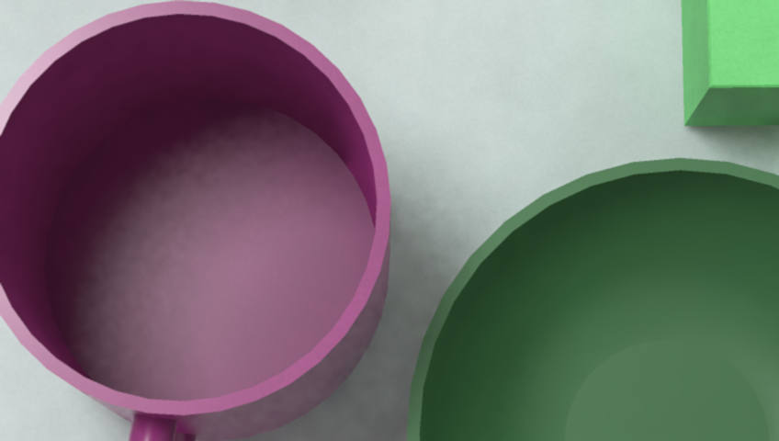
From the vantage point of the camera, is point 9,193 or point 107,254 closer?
point 9,193

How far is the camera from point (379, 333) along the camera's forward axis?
624 millimetres

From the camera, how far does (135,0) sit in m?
0.637

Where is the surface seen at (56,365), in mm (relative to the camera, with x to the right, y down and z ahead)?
(-71, 31, 523)

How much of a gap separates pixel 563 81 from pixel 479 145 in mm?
28

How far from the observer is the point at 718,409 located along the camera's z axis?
2.026 ft

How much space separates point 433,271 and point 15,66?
0.396ft

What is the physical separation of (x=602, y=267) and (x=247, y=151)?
0.095m

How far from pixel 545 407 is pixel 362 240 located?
0.063 m

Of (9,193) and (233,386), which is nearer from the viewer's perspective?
(9,193)

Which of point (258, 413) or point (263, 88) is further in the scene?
point (263, 88)

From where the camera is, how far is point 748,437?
2.022ft

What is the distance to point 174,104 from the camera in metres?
0.629

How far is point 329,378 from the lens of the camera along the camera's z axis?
1.899ft

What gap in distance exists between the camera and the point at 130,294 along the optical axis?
621 millimetres

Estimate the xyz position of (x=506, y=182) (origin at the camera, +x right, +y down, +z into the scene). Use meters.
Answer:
(0.030, -0.010, 0.630)

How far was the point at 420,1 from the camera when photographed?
63.7 centimetres

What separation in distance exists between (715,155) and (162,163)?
5.61 inches

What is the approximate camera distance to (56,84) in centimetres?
54.9

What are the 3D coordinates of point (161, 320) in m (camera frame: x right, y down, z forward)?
(-0.058, 0.025, 0.620)

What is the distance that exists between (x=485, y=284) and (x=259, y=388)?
0.297ft
